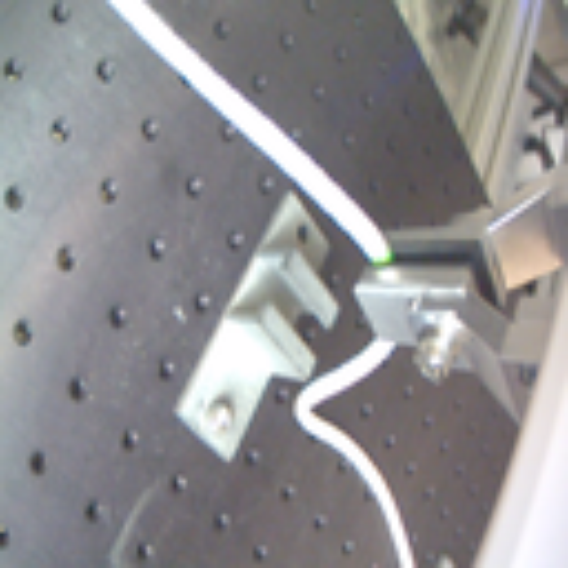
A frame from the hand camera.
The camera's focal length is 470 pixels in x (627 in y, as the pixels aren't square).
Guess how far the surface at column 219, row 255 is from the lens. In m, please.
about 0.188 metres

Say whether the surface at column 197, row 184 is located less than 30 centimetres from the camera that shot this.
yes

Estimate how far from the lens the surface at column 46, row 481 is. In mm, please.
about 145 millimetres

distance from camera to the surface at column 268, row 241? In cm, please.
about 20.1 centimetres

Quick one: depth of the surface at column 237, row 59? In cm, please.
about 19.5 centimetres

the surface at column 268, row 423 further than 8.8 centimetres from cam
yes

